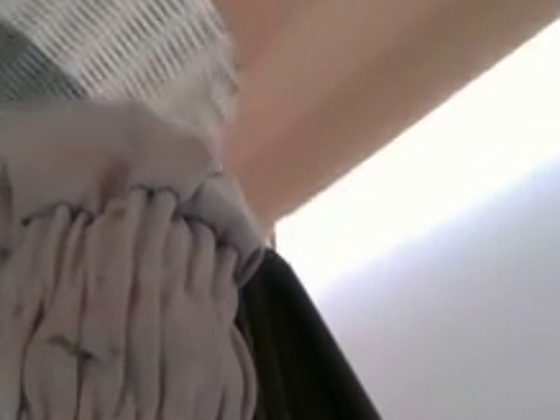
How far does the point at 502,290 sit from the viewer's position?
83.5 centimetres

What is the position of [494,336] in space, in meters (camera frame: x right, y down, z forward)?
(0.197, 0.120, 0.814)

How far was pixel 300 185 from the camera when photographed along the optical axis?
1.087 metres

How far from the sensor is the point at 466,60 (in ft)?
3.082

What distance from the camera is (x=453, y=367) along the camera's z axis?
2.744 feet

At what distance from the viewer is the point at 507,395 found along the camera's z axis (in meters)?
0.773

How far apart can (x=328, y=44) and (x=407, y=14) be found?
83mm

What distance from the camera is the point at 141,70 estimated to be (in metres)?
0.694

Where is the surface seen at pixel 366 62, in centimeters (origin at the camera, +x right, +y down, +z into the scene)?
(8.8, -15.6, 94.3)

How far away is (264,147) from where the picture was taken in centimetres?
102.8

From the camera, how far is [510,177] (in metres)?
0.891

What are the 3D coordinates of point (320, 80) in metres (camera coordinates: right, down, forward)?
(0.041, -0.141, 0.959)

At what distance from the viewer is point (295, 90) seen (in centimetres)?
96.3
